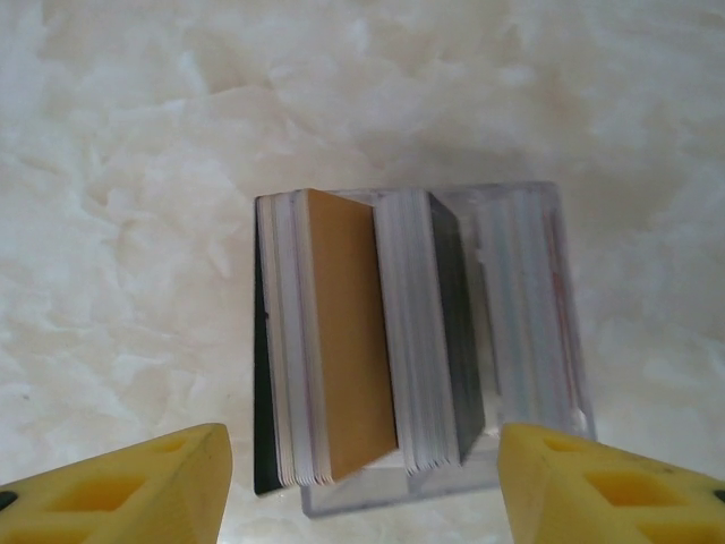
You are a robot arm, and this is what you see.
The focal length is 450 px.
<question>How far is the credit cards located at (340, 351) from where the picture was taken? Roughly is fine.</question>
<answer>13 cm</answer>
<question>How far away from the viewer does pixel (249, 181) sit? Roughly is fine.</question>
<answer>21 cm</answer>
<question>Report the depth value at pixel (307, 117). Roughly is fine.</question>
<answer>22 cm</answer>
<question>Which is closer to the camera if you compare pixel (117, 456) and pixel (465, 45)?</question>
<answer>pixel (117, 456)</answer>
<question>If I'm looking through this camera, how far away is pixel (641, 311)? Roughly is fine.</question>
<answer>20 cm</answer>
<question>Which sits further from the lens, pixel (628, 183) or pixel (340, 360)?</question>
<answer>pixel (628, 183)</answer>
